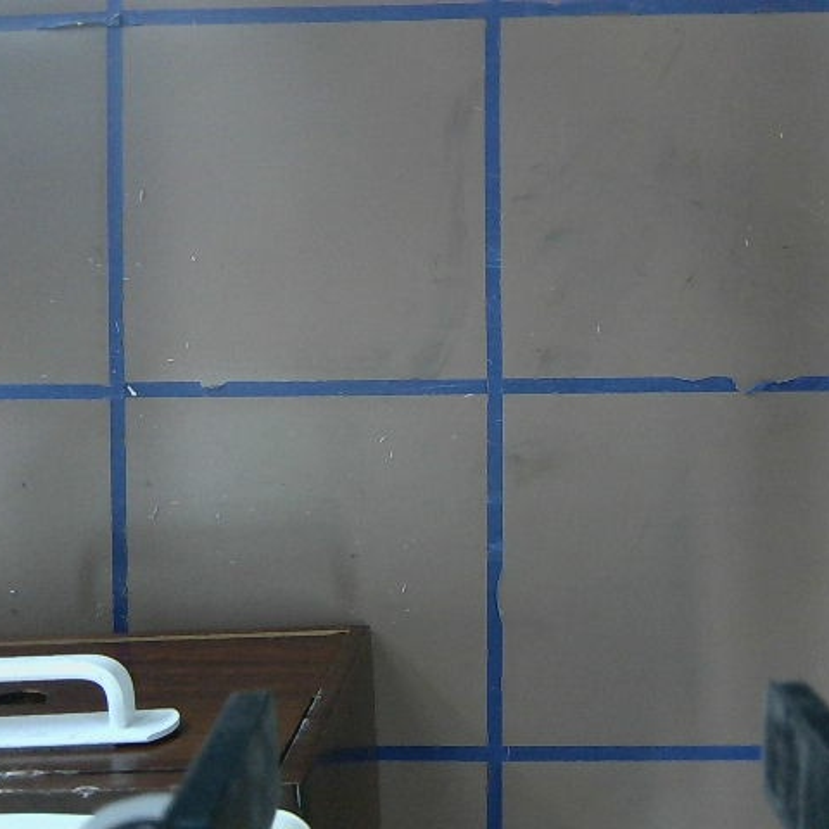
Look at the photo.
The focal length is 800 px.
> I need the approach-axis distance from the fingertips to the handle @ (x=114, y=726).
About 209 mm along the axis.
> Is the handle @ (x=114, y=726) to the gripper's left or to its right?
Left.
